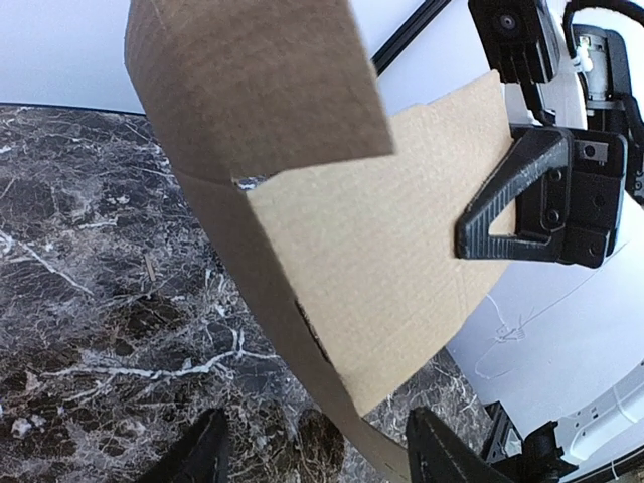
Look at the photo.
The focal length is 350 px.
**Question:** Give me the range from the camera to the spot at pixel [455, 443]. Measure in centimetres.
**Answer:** 6.7 centimetres

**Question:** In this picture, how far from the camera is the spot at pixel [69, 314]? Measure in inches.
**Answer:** 9.2 inches

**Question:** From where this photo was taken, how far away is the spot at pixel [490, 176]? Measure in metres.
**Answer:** 0.127 metres

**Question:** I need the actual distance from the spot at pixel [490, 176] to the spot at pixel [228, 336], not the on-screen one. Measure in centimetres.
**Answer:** 28.2 centimetres

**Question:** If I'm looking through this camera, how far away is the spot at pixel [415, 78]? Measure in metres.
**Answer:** 0.664 metres

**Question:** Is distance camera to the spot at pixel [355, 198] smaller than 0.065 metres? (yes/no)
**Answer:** no

